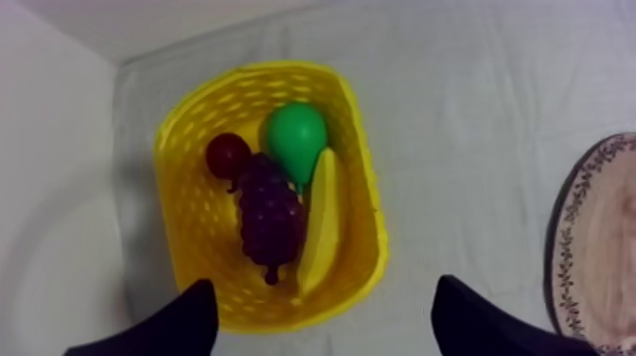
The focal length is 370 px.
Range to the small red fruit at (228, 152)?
about 373 millimetres

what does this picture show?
it's a view from above of a yellow basket with some colorful toy-looking fruit in it, with a gripper's dark fingers in front.

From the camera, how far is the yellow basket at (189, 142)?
about 350 millimetres

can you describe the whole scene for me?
a yellow basket sits on a pale cloth-covered surface, holding what look like toy fruits: a green one, a small red one, a bunch of dark purple grapes and a long yellow one. part of a round, patterned item shows at the right edge. two dark gripper fingers poke in from the bottom.

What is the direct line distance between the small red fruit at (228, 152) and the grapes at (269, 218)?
about 88 millimetres

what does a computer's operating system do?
it manages the hardware and lets other programs run on the computer.

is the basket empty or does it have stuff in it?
it has stuff in it

